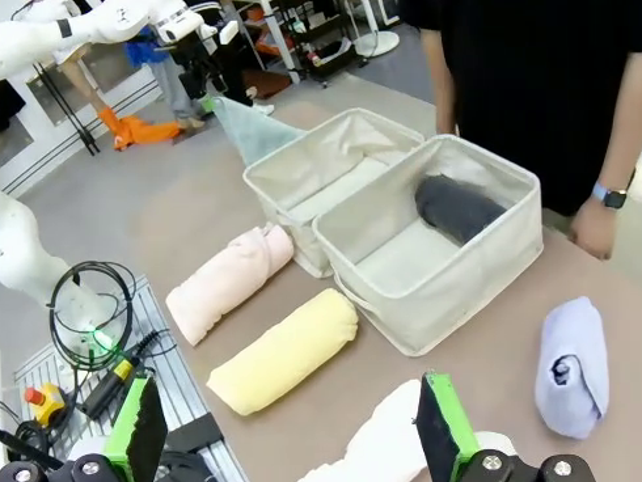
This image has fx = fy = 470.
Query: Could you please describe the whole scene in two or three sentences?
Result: Two open, light-coloured bins sit on a table with several rolled cloths in and around them. White robot arms are on the left, and one is holding a pale bluish-green cloth by the bins. A person in dark clothing stands at the far side of the table, with more people and equipment in the background.
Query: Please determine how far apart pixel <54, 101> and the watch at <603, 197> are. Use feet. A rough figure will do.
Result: around 15 feet
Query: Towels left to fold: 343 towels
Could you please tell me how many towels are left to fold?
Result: 343 towels
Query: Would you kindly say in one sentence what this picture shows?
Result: A robot workspace with fabric bins and rolled-up cloths on a table, while a person stands nearby.
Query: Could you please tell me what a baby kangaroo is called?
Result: A joey
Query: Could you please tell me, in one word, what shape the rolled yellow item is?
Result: Cylindrical
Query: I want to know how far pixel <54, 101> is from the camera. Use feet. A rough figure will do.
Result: around 12 feet
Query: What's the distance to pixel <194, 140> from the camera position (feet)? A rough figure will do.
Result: around 11 feet
